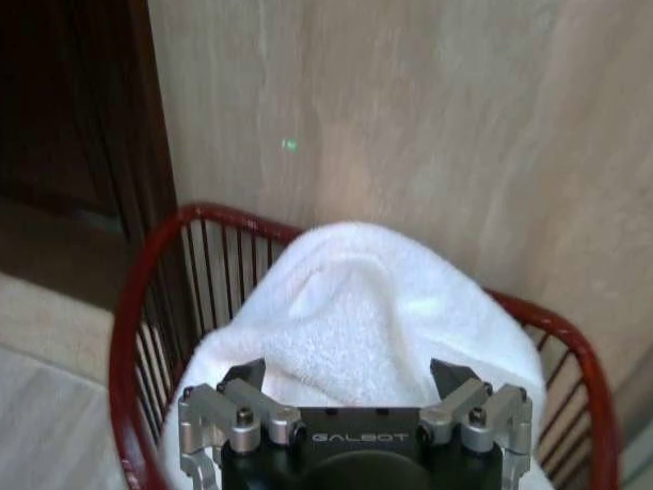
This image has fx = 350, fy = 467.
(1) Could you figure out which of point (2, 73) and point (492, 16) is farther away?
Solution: Point (2, 73), it's more distant.
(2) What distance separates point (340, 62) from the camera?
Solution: 0.282 m, roughly.
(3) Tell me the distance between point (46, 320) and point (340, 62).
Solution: My estimate is 0.775 m.
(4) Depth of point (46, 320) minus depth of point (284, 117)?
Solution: 0.410 m behind.
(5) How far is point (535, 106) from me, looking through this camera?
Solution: Around 0.258 m.
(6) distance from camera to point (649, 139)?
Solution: Approximately 0.247 m.
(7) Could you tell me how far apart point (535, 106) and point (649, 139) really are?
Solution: Best guess: 0.079 m.
